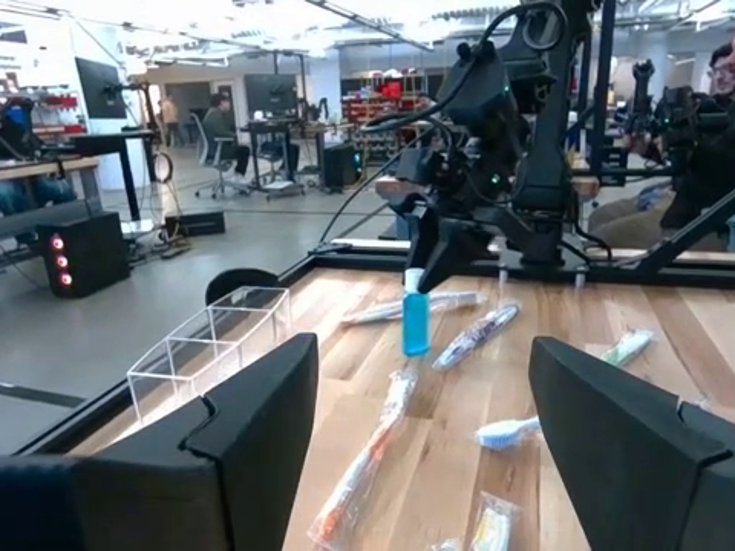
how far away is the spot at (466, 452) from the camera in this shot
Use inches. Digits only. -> 14.9
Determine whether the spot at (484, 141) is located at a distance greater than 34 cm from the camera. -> yes
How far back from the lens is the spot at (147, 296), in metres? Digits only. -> 3.262
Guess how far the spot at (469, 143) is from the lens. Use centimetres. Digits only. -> 47.8
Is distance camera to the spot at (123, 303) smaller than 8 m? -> yes
